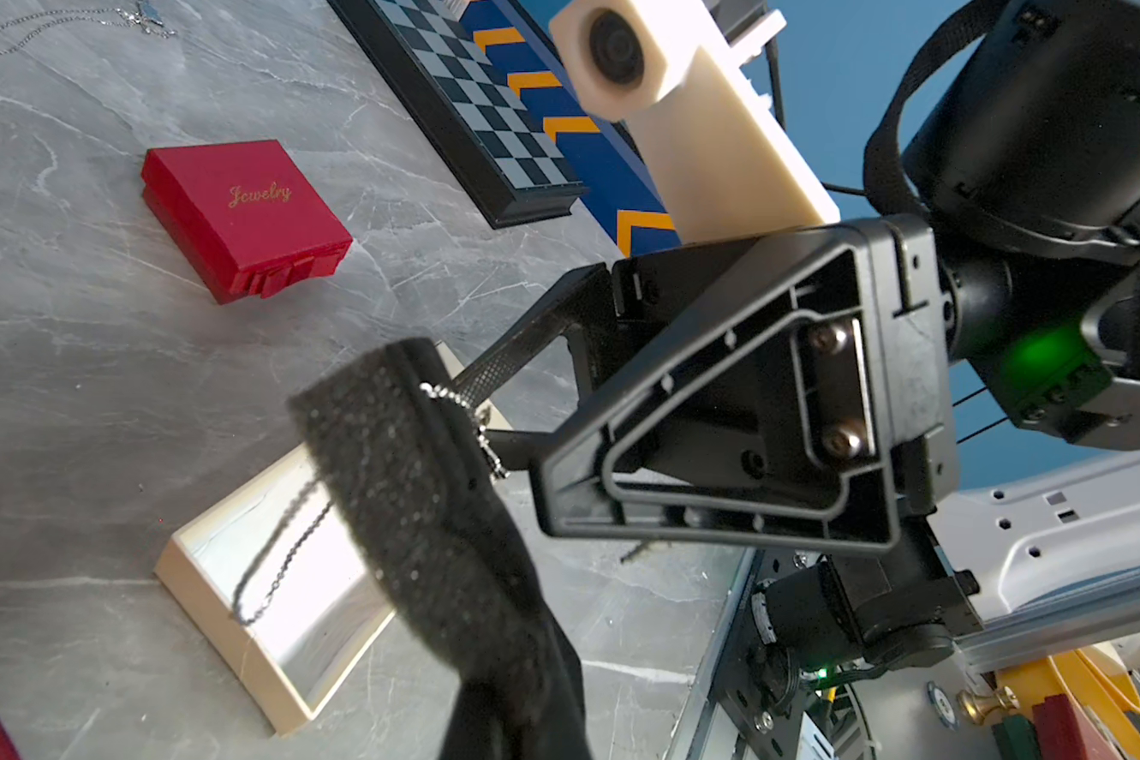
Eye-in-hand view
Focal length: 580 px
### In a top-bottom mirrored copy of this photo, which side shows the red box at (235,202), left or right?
Left

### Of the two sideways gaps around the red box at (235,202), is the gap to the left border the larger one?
No

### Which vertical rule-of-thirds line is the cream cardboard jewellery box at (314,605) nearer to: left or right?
Left

